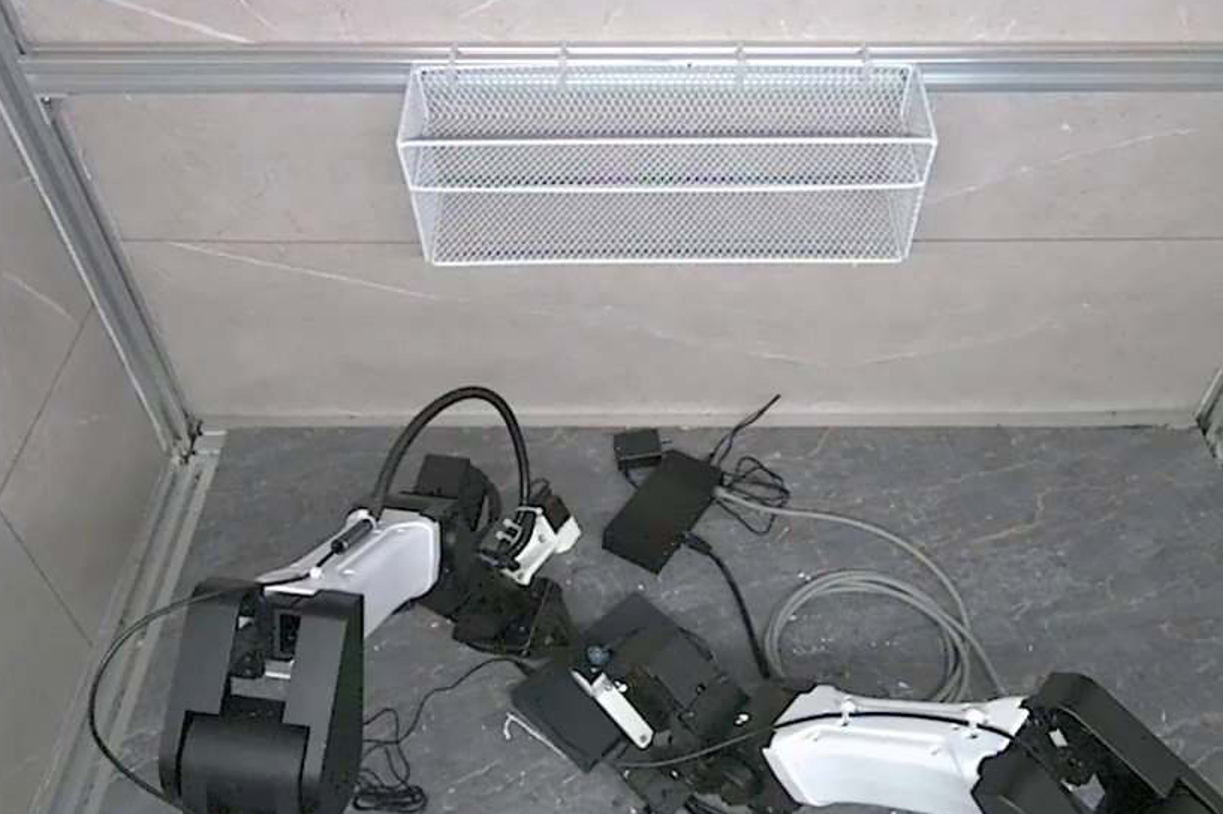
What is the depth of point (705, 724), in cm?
75.7
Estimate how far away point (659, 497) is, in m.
1.15
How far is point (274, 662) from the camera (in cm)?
63.1
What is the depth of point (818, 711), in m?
0.69
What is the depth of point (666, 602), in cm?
108.0
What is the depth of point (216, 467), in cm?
120.8
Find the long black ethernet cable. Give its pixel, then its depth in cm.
(689, 536), 111.6 cm
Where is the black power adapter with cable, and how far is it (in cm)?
(636, 449), 121.8 cm
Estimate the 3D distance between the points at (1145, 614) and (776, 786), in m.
0.56
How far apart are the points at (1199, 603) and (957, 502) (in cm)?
25.5
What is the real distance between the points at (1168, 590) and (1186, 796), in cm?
60.7
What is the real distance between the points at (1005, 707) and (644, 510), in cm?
60.3
